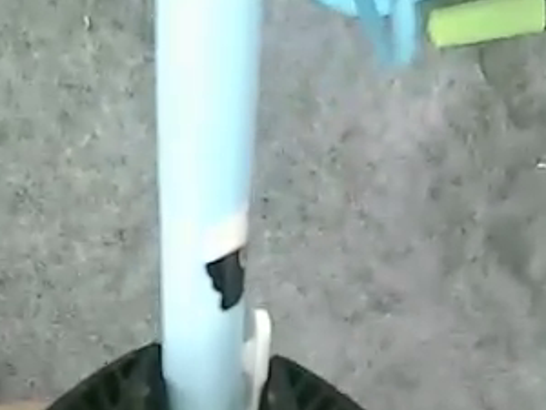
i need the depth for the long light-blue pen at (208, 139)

104 millimeters, roughly.

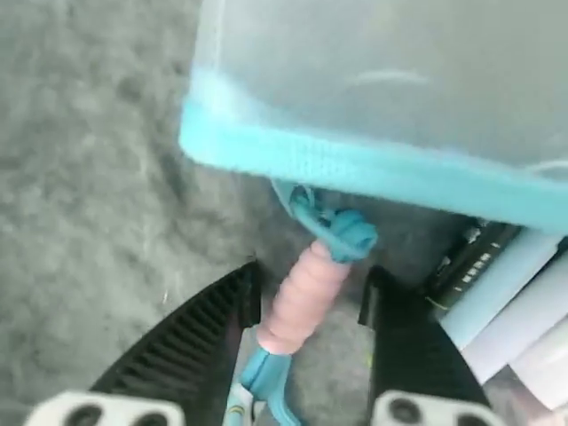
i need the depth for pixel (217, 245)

116 millimeters, roughly.

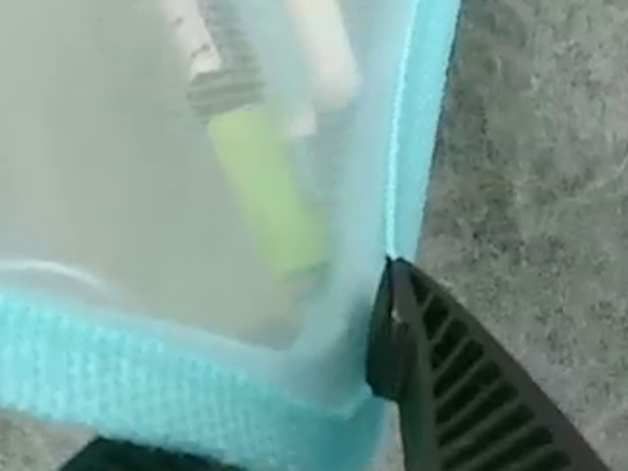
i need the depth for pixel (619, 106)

194 millimeters, roughly.

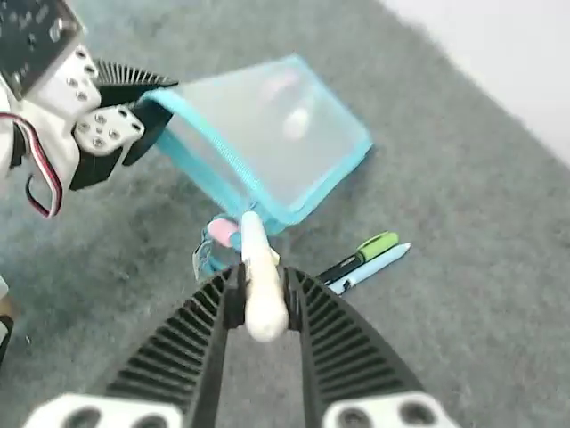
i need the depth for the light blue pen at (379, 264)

357 millimeters, roughly.

